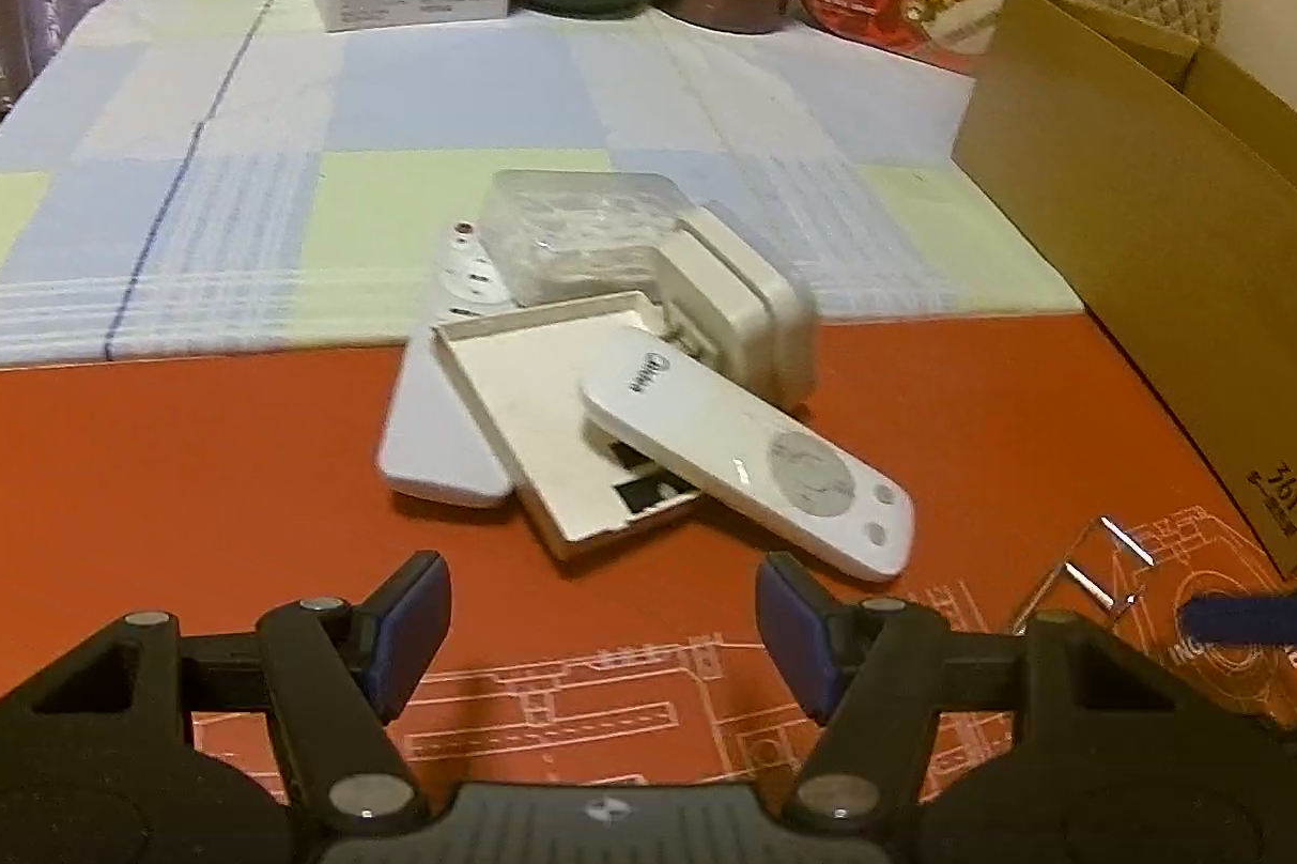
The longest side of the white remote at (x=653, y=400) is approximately 11.7 cm.
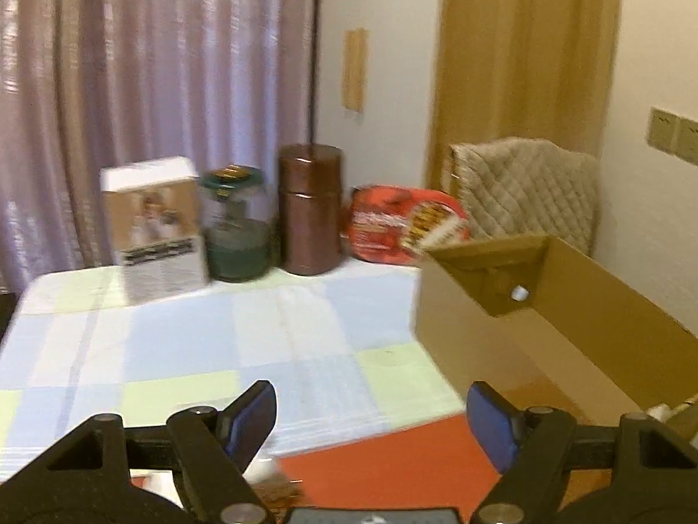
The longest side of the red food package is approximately 20.2 cm.
